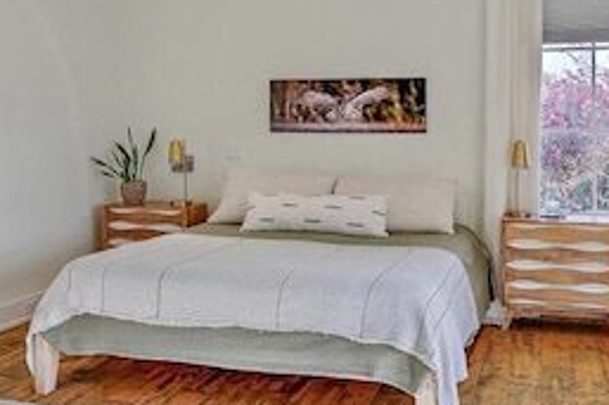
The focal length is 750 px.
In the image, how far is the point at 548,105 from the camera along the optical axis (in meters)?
4.76

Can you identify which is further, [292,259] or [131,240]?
[131,240]

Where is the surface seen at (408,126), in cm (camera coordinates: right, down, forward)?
(71, -52, 500)

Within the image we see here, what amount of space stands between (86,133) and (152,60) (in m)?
0.75

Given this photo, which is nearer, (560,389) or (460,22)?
(560,389)

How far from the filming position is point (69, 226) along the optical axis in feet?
17.4

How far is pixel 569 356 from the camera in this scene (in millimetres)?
4099

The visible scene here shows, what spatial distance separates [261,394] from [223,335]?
0.40 meters

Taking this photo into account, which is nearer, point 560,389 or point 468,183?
point 560,389

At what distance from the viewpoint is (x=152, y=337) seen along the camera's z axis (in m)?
3.54

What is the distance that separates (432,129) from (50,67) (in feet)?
8.42

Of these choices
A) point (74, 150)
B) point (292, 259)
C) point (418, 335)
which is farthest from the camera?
point (74, 150)

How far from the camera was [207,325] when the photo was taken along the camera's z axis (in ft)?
11.1

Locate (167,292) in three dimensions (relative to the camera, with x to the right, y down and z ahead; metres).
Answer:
(-0.61, 0.39, 3.44)

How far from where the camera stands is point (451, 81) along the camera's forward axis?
16.0 feet

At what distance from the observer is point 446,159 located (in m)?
4.97

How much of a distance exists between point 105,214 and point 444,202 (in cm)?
238

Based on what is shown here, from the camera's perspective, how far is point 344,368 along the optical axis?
3260mm

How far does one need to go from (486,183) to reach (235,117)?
6.12 feet

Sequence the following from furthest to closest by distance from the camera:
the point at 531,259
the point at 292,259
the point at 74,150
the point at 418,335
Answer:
the point at 74,150 → the point at 531,259 → the point at 292,259 → the point at 418,335

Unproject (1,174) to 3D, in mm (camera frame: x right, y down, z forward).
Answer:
(-1826, -188, 4611)

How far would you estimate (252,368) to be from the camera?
11.1ft

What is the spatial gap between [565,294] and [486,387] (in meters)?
1.05
